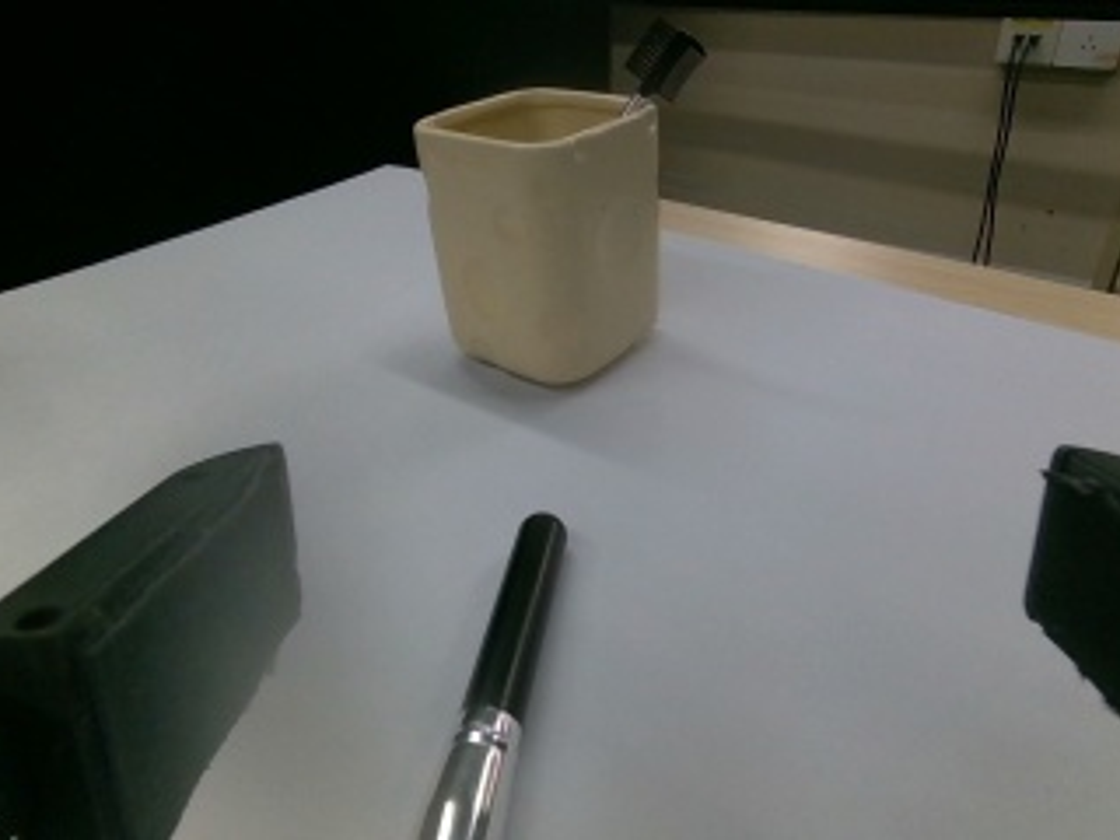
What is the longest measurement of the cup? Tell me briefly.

13.5cm.

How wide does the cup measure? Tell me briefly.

roughly 9.6cm

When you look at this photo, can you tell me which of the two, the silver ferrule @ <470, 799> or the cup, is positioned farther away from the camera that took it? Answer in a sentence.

The cup lies farther out.

